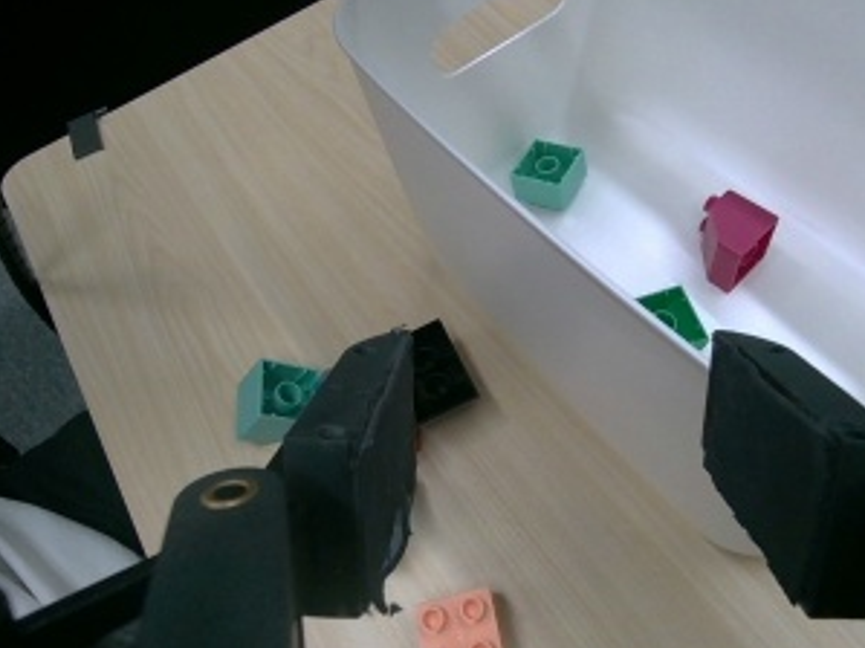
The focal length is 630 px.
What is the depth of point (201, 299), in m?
0.365
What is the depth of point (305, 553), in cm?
7.4
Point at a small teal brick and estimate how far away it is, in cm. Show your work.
Pixel: (279, 386)
Edge pixels: (252, 440), (289, 365)
Size in pixels = √((289 - 252)² + (440 - 365)²) = 84 px
Actual size ≈ 4.0 cm
Depth = focal length · actual size / size in pixels = 630 · 4.0 / 84 = 30.0 cm
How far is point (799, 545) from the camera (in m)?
0.073
